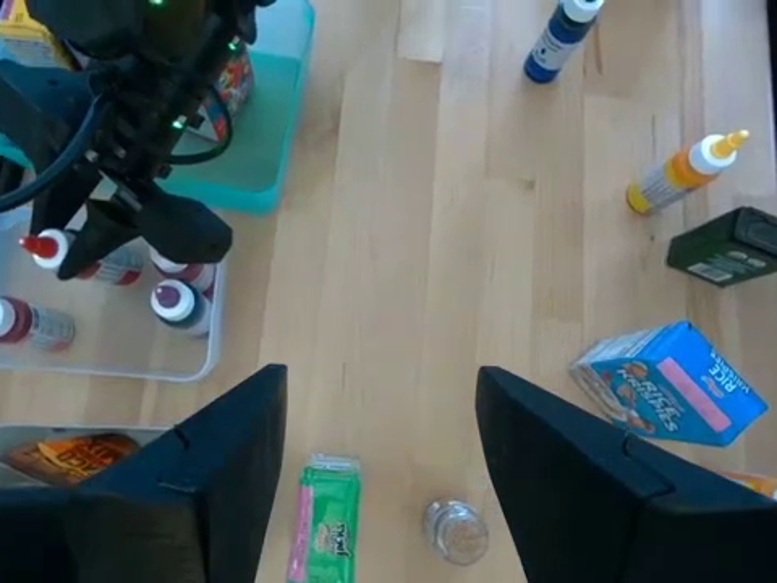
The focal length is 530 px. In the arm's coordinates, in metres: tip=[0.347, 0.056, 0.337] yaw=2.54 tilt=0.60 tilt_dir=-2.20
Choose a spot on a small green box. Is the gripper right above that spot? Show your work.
Small green box: pixel (745, 245)
Spot straight below the gripper: (339, 421)
Offset right in the picture ≈ 0.310 m
Offset up in the picture ≈ 0.129 m
Picture right, in the arm's axes = (cos(yaw), sin(yaw)) = (cos(2.54), sin(2.54)) = (-0.824, 0.566)
Picture up, in the arm's axes = (-sin(yaw), cos(yaw)) = (-0.566, -0.824)
Move = offset right × picture right + offset up × picture up = 0.310 × (-0.824, 0.566) + 0.129 × (-0.566, -0.824) = (-0.328, 0.069) m
Goal = tip + move = (0.347, 0.056) + (-0.328, 0.069) = (0.019, 0.125) m
Length of the move = √((-0.328)² + 0.069²) = 0.335 m
Lined up (within 0.02 m)? 0.335 ≥ 0.02, so no
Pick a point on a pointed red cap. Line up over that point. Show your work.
Pointed red cap: pixel (41, 245)
Spot straight below the gripper: (339, 421)
Offset right in the picture ≈ -0.200 m
Offset up in the picture ≈ 0.110 m
Picture right, in the arm's axes = (cos(yaw), sin(yaw)) = (cos(2.54), sin(2.54)) = (-0.824, 0.566)
Picture up, in the arm's axes = (-sin(yaw), cos(yaw)) = (-0.566, -0.824)
Move = offset right × picture right + offset up × picture up = -0.200 × (-0.824, 0.566) + 0.110 × (-0.566, -0.824) = (0.103, -0.204) m
Goal = tip + move = (0.347, 0.056) + (0.103, -0.204) = (0.450, -0.148) m
Length of the move = √(0.103² + (-0.204)²) = 0.229 m
Lined up already (within 0.02 m)? 0.229 ≥ 0.02, so no
